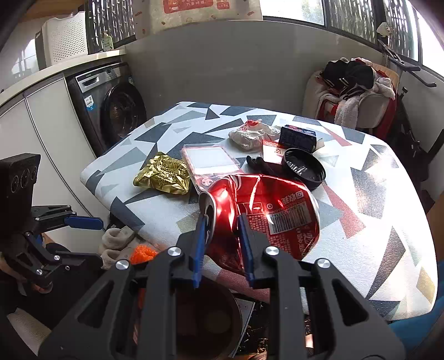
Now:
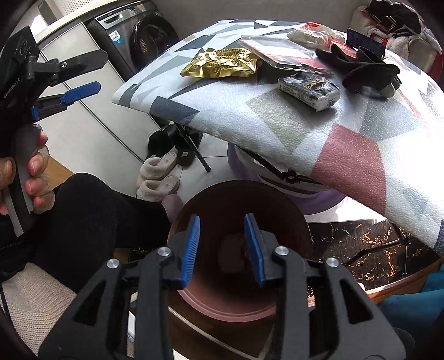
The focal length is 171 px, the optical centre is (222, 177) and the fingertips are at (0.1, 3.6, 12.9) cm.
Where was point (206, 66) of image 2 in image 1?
[153, 178]
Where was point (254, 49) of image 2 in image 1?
[189, 166]
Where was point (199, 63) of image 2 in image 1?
[148, 174]
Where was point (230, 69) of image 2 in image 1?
[170, 186]
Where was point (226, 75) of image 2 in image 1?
[166, 191]
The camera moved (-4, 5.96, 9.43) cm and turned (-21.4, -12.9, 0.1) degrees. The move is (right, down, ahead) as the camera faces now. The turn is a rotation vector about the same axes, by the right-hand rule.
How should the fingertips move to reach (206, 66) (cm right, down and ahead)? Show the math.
Match in image 1: (153, 178)
Lens distortion: too large to triangulate
Depth ~ 23.4 cm
Right of the camera ~ -2.5 cm
Down from the camera ~ -18.0 cm
From the fingertips = (right, down, depth) - fingertips = (-2.5, -18.0, 23.4) - (0.1, 3.6, 12.9) = (-2.6, -21.6, 10.5) cm
Between the fingers? no
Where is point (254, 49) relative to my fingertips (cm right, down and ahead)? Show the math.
Match in image 1: (189, 166)
Lens distortion: too large to triangulate
Depth ~ 20.5 cm
Right of the camera ~ 4.9 cm
Down from the camera ~ -19.8 cm
From the fingertips = (right, down, depth) - fingertips = (4.9, -19.8, 20.5) - (0.1, 3.6, 12.9) = (4.8, -23.4, 7.6) cm
Between the fingers? no
